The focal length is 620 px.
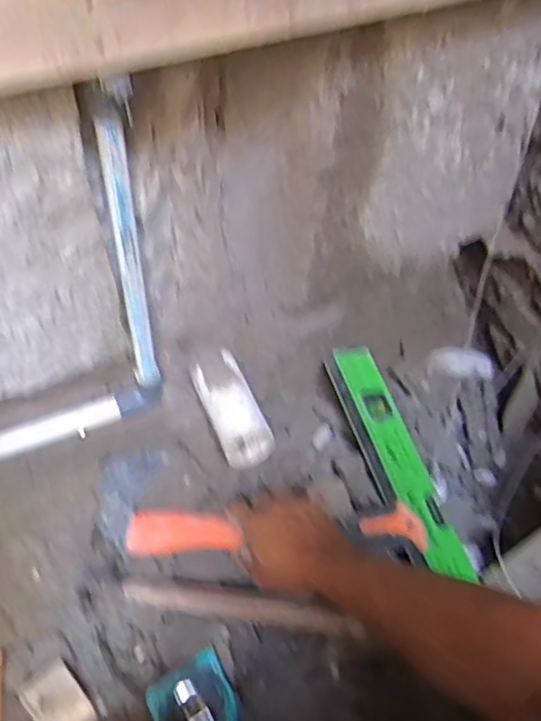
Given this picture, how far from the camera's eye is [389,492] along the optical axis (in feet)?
2.365

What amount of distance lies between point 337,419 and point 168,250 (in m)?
0.312

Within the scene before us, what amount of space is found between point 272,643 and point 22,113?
0.560 metres

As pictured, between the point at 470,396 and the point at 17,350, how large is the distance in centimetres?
55.9

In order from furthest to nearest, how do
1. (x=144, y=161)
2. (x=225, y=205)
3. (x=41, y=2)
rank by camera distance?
(x=225, y=205) → (x=144, y=161) → (x=41, y=2)

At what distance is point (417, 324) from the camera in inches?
33.15

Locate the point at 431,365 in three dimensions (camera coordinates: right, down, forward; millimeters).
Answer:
(217, 8, 855)

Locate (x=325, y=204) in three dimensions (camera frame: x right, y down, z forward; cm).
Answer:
(5.4, -15.5, 63.7)

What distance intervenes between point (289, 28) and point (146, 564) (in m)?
0.548

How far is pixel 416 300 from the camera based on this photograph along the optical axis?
0.817m

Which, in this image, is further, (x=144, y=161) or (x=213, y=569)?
(x=213, y=569)

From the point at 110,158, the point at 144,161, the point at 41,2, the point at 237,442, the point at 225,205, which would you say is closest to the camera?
the point at 41,2

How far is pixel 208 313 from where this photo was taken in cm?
72.6

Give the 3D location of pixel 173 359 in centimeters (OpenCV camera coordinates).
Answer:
(-11.9, -0.1, 75.2)

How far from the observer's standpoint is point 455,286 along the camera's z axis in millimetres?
849

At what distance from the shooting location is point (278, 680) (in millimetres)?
646

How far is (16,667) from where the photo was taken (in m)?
0.641

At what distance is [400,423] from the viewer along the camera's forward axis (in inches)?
30.45

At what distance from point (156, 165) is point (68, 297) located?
0.149 meters

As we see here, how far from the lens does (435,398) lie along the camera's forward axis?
2.793 ft

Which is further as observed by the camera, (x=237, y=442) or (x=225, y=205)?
(x=237, y=442)

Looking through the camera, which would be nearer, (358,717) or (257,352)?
(358,717)

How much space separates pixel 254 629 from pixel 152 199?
45.8 cm
